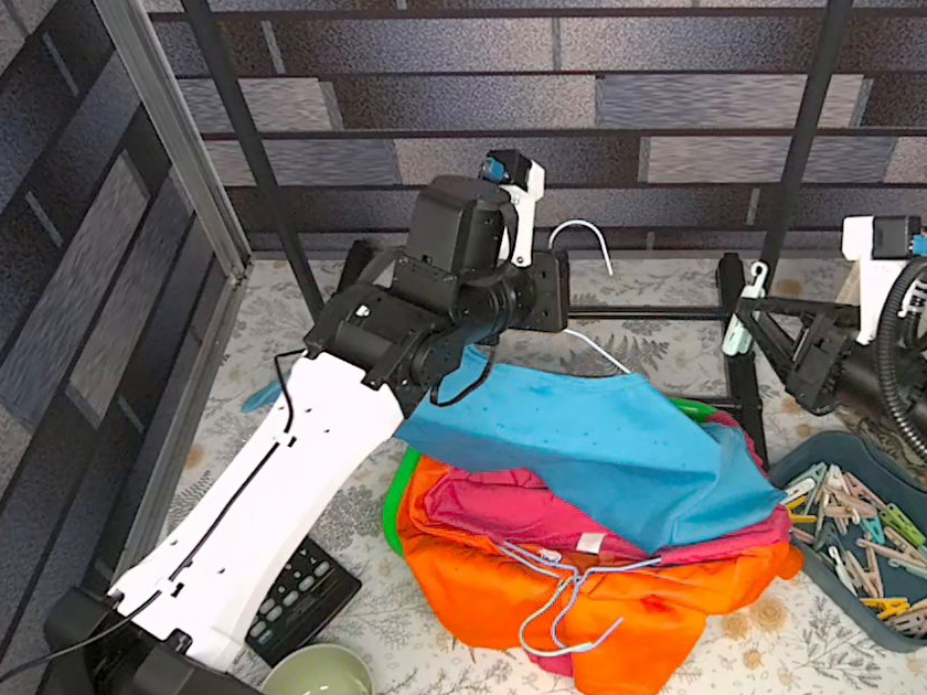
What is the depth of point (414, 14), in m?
0.977
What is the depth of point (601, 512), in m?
0.867
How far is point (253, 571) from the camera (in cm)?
44.5
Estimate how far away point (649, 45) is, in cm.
101.6
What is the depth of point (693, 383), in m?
1.087
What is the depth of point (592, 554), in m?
0.860
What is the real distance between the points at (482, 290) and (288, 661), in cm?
46.3
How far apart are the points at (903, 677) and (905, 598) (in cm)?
8.4
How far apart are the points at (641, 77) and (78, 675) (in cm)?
87.9
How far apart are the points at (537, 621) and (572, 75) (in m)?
0.677
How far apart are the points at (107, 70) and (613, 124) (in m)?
0.626
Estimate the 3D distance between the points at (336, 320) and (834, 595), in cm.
63.8
